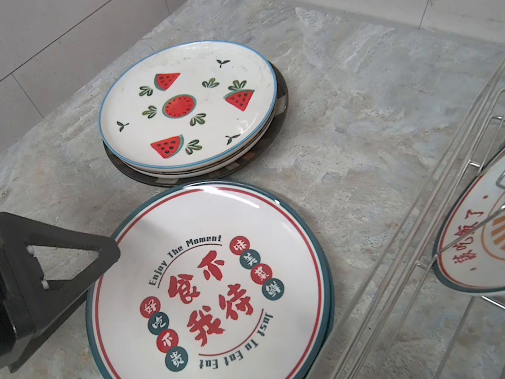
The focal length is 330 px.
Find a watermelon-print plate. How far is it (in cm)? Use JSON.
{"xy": [187, 106], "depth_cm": 38.4}
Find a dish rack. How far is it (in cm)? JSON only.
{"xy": [489, 368], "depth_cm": 22.9}
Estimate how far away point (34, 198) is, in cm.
40.2
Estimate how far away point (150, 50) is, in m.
0.52
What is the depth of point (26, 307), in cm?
17.2
